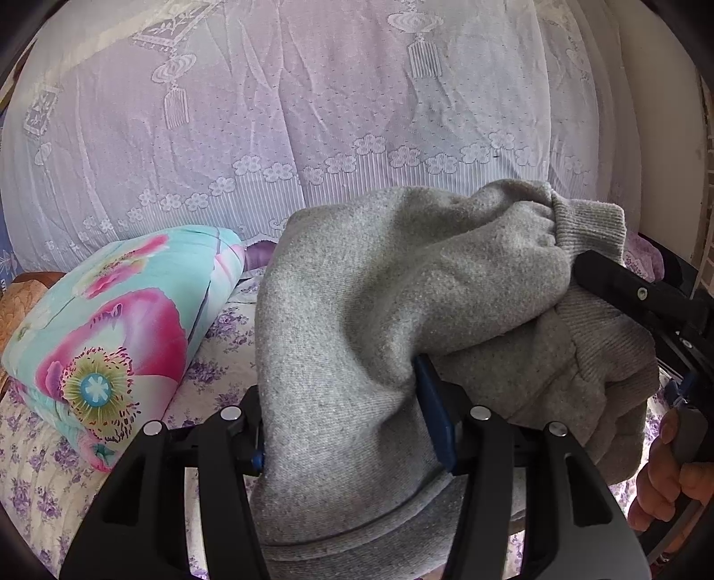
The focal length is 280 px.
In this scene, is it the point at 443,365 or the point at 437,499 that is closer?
the point at 437,499

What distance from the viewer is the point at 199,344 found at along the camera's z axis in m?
0.348

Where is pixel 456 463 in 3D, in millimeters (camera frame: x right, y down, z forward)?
(28, 46, 60)

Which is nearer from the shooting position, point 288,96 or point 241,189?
point 288,96

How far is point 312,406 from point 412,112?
17.85 inches

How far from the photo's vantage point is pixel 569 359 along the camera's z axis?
0.285 feet

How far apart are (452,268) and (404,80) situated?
1.385 feet

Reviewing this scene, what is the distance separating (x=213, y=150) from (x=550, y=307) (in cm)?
52.7

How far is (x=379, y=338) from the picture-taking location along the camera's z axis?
0.102 metres

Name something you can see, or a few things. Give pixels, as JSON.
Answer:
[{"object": "ribbed cuff", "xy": [589, 228]}, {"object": "white lace cover", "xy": [313, 112]}]

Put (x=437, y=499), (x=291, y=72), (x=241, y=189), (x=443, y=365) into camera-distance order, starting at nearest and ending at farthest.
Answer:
1. (x=437, y=499)
2. (x=443, y=365)
3. (x=291, y=72)
4. (x=241, y=189)

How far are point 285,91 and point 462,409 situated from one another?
49.9 centimetres

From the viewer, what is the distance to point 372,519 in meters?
0.077

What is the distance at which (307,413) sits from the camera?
0.272 feet

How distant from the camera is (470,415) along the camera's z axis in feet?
0.229

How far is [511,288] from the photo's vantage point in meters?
0.094

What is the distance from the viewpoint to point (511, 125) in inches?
13.97

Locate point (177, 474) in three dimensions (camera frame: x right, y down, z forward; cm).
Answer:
(-5.1, 5.3, 5.4)
